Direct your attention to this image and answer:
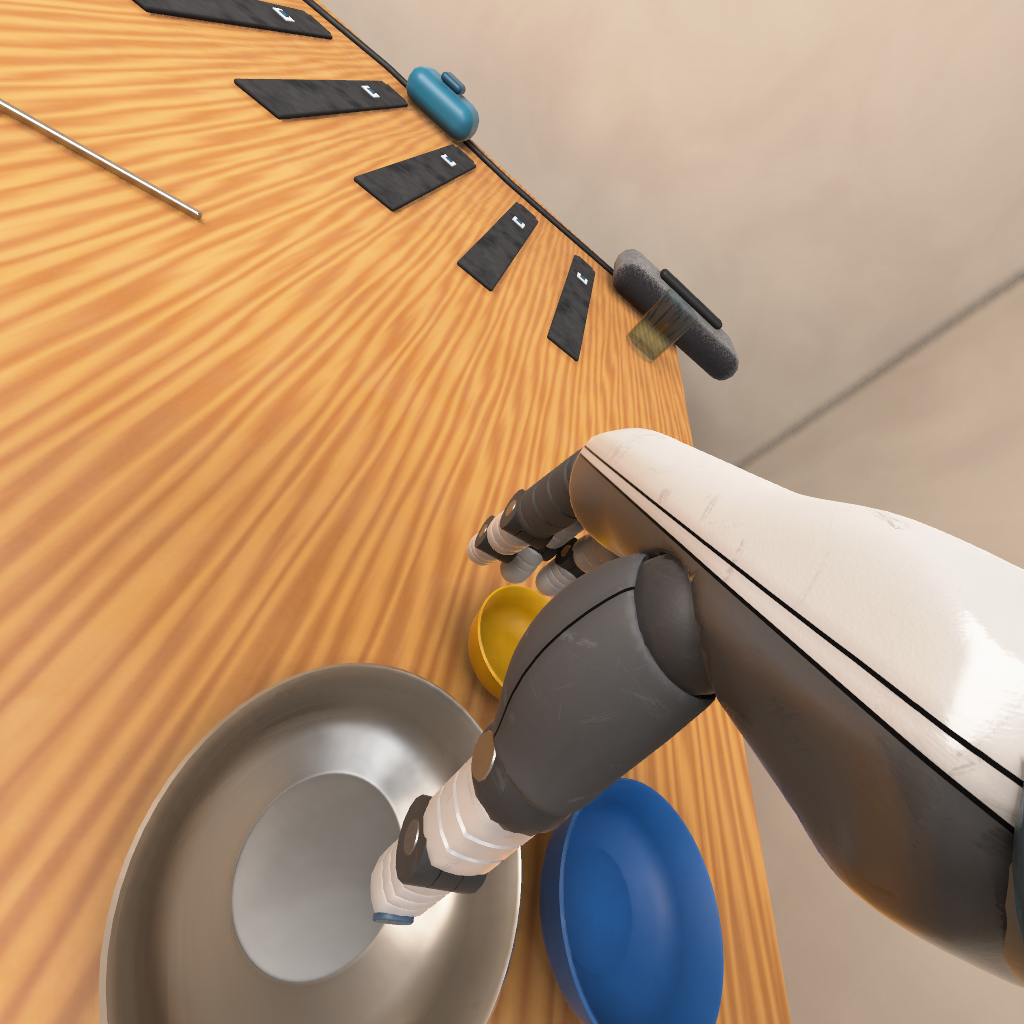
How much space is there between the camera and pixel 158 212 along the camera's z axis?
16.31 inches

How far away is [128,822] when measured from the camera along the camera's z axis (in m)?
0.206

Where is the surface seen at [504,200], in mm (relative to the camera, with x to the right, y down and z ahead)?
(-17, -692, 1044)

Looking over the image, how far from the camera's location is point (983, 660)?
5.9 centimetres

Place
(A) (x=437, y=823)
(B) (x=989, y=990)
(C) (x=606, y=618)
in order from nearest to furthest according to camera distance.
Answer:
(C) (x=606, y=618), (A) (x=437, y=823), (B) (x=989, y=990)

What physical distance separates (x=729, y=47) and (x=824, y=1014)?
2041 millimetres

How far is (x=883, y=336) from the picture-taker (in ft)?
4.869

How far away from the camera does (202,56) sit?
60.9 cm

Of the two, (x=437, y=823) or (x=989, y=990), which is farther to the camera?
(x=989, y=990)

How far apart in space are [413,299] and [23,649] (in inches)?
19.91

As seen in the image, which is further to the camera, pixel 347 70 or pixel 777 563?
pixel 347 70

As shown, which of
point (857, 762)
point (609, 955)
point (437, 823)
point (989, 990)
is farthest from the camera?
point (989, 990)

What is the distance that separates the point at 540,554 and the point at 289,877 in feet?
0.655

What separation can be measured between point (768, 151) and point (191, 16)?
1299mm

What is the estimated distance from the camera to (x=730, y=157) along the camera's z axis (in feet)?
4.158

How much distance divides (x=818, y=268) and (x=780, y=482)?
2.200 feet

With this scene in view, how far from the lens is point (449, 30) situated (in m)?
1.205

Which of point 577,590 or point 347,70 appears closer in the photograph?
point 577,590

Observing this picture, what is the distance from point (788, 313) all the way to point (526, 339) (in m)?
1.210

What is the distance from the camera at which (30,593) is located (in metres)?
0.228

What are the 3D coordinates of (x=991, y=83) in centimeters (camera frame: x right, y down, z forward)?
(111.6, -99.8, 109.5)

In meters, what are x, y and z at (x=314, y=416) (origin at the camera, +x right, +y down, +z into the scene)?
(-0.165, -0.080, 0.392)

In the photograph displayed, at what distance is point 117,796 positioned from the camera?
20.9 cm
